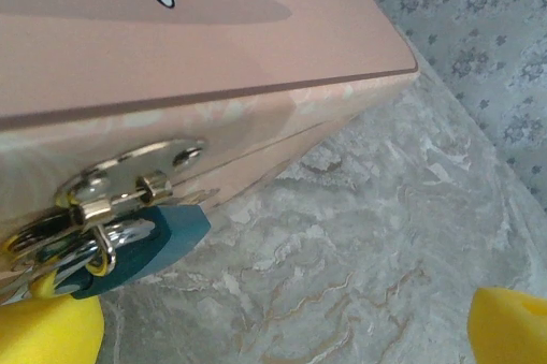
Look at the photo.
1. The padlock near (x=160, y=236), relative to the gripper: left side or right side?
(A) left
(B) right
A
